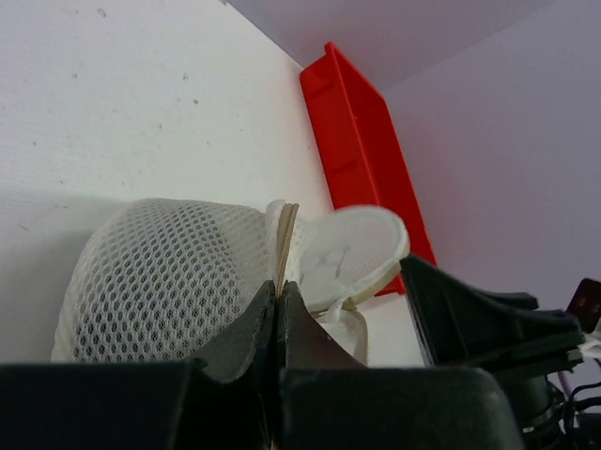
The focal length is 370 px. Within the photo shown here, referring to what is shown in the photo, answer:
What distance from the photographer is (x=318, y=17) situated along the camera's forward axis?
0.607m

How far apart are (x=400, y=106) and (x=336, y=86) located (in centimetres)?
33.0

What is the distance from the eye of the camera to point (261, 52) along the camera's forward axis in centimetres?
55.4

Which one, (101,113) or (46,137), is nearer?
(46,137)

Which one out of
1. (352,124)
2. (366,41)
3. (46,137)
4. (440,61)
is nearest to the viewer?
(46,137)

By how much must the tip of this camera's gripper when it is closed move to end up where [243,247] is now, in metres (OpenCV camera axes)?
(-0.025, -0.014, 0.044)

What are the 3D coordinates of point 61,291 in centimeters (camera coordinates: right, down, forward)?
(-14.8, 3.8, 21.8)

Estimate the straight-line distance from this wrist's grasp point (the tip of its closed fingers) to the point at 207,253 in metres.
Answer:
0.060

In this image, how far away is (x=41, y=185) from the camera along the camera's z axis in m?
0.227

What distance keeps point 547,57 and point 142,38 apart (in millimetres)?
761

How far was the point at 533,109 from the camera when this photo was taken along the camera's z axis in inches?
28.75

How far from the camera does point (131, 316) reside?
169 mm

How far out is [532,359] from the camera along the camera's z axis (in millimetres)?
248

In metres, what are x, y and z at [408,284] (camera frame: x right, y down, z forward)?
(0.077, 0.043, 0.275)

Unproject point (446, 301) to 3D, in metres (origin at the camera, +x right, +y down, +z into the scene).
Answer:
(0.102, 0.054, 0.266)

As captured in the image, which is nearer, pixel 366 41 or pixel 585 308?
pixel 585 308

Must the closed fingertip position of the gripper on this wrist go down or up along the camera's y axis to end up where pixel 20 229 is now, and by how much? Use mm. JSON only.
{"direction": "up", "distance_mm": 24}

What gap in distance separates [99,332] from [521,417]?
11.11 inches

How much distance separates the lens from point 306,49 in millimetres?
674

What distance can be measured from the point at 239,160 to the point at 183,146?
0.269 feet

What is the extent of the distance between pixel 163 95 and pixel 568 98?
2.447 feet

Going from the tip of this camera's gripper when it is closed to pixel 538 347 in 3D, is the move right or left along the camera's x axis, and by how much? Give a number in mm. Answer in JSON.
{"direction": "right", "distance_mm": 164}

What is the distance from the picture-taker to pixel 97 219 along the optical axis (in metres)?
0.251

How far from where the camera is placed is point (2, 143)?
0.215 m

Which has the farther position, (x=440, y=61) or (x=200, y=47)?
(x=440, y=61)

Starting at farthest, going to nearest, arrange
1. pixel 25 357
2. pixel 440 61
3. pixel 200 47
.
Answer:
1. pixel 440 61
2. pixel 200 47
3. pixel 25 357

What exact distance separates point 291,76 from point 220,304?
1.773 ft
